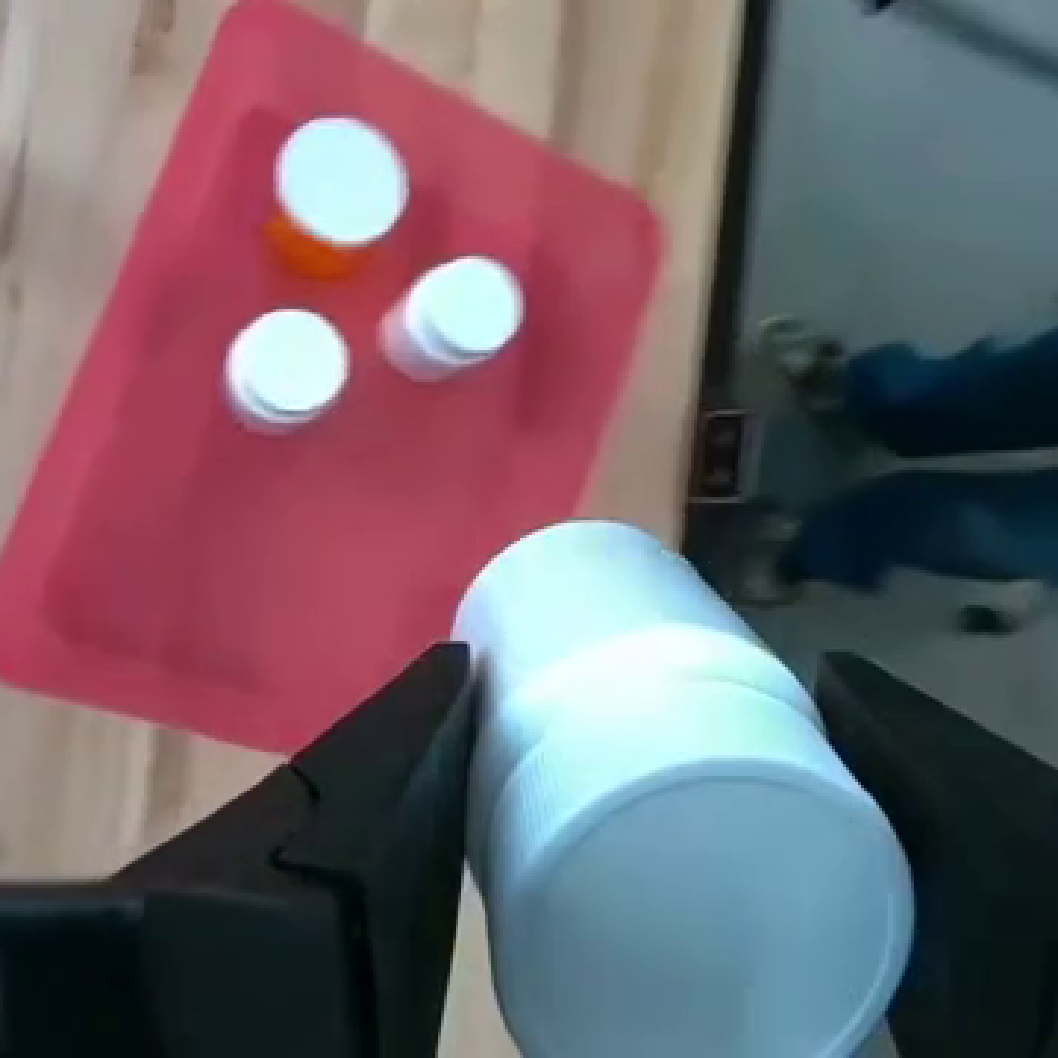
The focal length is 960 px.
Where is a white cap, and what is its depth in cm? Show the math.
Position in the image: (342, 177)
Edge pixels: (277, 182), (407, 182)
Span in pixels = 407 - 277 = 130 px
Physical span ≈ 4.6 cm
Depth = focal length · physical span / span in pixels = 960 · 4.6 / 130 = 34.0 cm
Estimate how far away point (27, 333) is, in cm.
36.2
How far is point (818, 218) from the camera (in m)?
1.515
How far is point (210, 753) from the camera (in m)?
0.390
